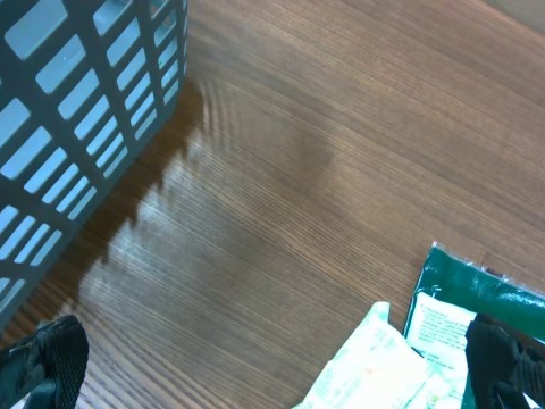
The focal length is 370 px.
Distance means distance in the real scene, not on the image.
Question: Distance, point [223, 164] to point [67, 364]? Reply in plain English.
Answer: Measured point to point, point [223, 164] and point [67, 364] are 25.3 centimetres apart.

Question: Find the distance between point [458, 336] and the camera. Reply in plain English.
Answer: Relative to the camera, point [458, 336] sits at a depth of 30.0 centimetres.

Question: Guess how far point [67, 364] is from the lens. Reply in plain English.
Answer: Measured from the camera, point [67, 364] is 8.6 centimetres away.

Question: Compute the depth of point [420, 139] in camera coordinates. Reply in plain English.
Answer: In camera coordinates, point [420, 139] has a depth of 35.8 centimetres.

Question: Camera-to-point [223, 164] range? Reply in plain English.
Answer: Point [223, 164] appears at a camera distance of 32.8 centimetres.

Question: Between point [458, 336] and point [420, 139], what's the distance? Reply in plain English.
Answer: The vector from point [458, 336] to point [420, 139] has a length of 18.3 centimetres.

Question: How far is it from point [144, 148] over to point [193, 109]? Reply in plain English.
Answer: Between point [144, 148] and point [193, 109], the distance is 5.7 centimetres.

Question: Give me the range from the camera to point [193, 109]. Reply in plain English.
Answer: The distance from the camera to point [193, 109] is 34.2 centimetres.

